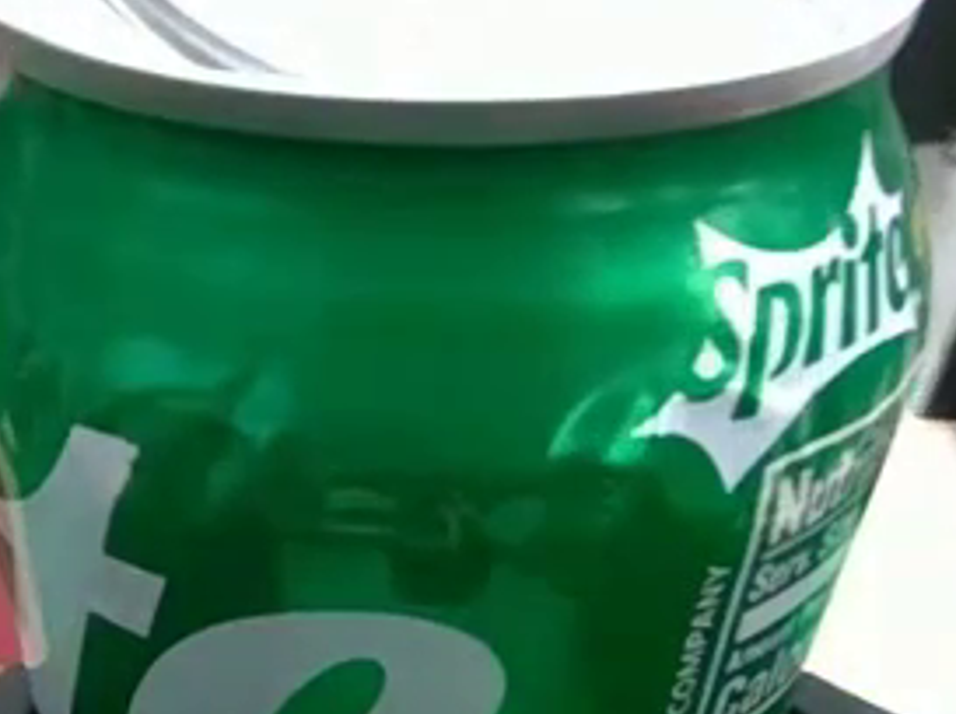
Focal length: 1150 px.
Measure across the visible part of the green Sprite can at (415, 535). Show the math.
Real size ~ 5.4 cm
Endpoints: (1, 535), (849, 535)
Apparent size = 849 - 1 = 848 px
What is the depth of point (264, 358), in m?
0.060
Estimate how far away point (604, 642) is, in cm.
6.6
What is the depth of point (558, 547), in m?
0.061
